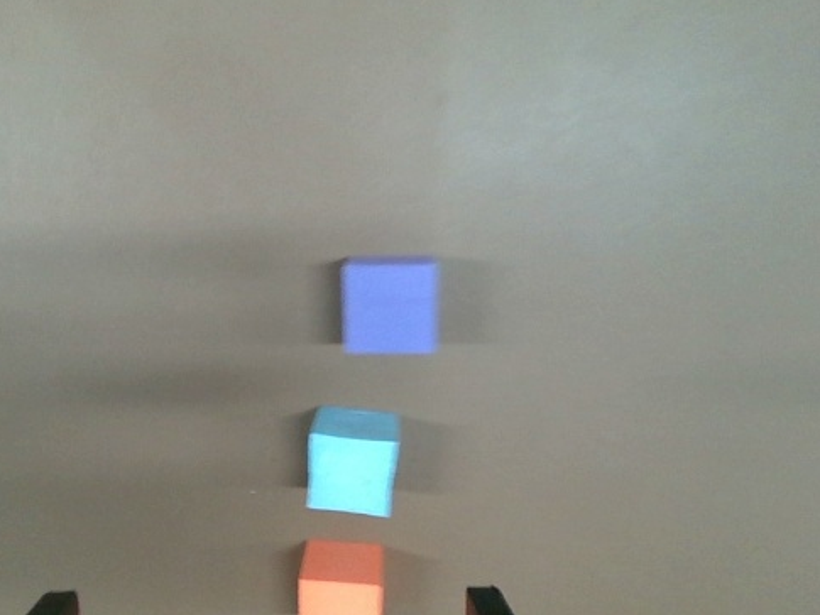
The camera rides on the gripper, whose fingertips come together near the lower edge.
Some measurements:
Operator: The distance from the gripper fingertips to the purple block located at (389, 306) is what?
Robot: It measures 28.8 centimetres.
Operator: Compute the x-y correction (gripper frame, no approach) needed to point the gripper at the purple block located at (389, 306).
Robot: Go 6.1 centimetres right and 6.4 centimetres up.
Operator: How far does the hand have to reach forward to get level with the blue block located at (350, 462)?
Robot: Around 30.2 centimetres forward.
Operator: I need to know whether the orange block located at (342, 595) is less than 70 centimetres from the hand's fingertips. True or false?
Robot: True
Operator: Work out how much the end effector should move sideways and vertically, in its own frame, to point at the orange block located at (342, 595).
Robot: You'd move 3.3 centimetres right and 15.6 centimetres down.
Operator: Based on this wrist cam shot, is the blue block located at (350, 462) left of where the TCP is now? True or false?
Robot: False
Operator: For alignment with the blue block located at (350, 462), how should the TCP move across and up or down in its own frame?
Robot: It's 3.8 centimetres right and 4.8 centimetres down.
